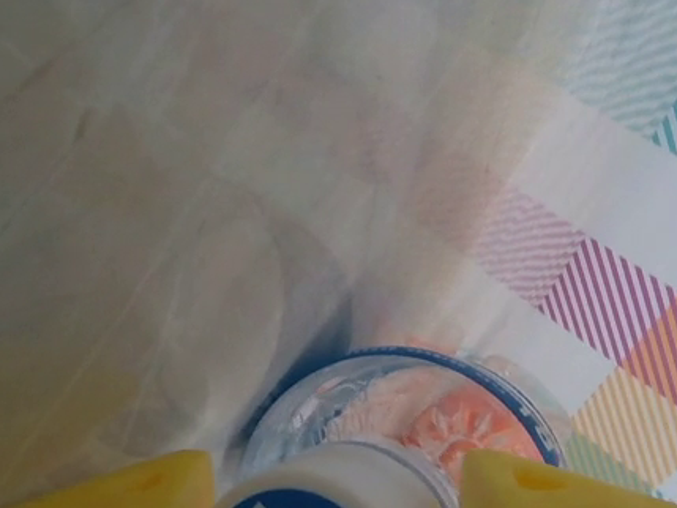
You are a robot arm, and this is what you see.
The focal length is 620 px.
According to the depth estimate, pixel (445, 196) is 13.3 cm from the camera.
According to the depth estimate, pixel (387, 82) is 8.2 cm from the camera.
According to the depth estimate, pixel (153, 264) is 6.6 cm from the camera.
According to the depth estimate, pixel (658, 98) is 31.5 cm from the camera.
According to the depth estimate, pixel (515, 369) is 57.9 cm from the camera.
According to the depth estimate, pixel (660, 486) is 53.4 cm from the camera.
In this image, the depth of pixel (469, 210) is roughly 15.5 cm.
